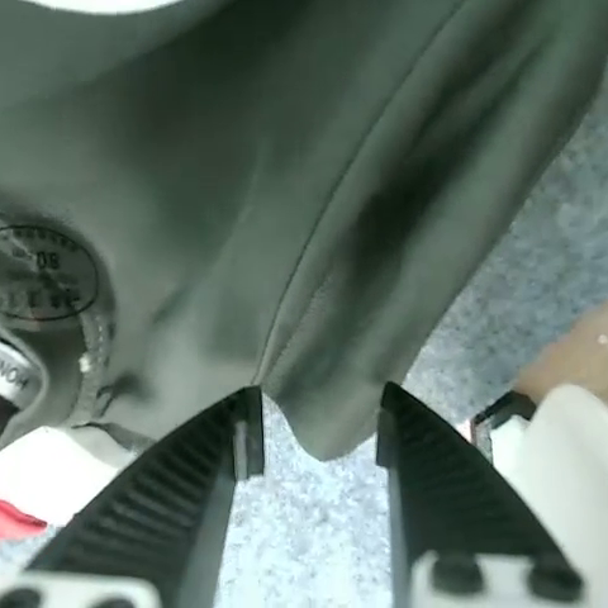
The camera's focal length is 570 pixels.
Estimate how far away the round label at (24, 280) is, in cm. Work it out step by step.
Physical size: about 2.3 cm
Edge pixels: (2, 314), (58, 233)
Size in the image = sqrt((58 - 2)^2 + (314 - 233)^2) = 98 px
Distance from the camera = focal length * physical size / size in the image = 570 * 2.3 / 98 = 13.4 cm
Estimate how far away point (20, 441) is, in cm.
15.0
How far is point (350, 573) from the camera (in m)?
0.195
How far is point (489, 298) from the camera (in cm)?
15.6
